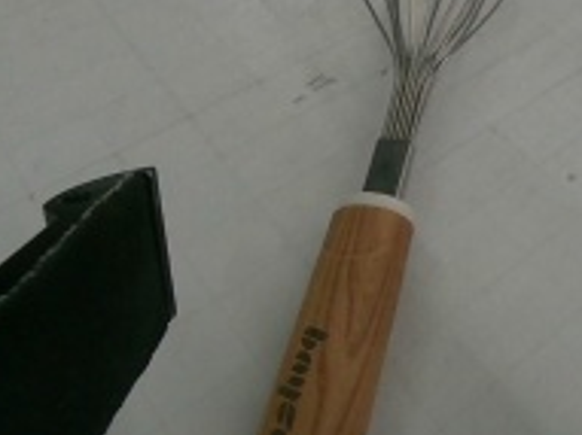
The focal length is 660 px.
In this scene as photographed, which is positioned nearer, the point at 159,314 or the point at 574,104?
the point at 159,314

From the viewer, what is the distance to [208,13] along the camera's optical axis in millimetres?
236

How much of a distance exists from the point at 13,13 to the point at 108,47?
40 millimetres

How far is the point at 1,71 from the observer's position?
227 mm

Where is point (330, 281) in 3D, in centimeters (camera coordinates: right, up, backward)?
(0.9, -1.4, -14.7)

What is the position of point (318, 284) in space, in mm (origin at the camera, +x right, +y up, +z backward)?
(7, -15, -149)

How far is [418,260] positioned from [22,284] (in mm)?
121

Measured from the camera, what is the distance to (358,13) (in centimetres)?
23.0

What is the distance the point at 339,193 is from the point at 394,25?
7.3 cm

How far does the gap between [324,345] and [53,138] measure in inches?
4.52

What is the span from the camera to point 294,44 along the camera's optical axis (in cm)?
22.4

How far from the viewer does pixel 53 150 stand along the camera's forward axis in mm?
207

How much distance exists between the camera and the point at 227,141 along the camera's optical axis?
0.202 meters

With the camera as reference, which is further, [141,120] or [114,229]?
[141,120]

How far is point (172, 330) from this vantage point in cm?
17.1

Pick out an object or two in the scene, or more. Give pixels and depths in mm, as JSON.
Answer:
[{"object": "whisk", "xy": [367, 257], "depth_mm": 148}]

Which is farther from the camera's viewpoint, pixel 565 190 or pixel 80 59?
pixel 80 59

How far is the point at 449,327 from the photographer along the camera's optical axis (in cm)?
16.2
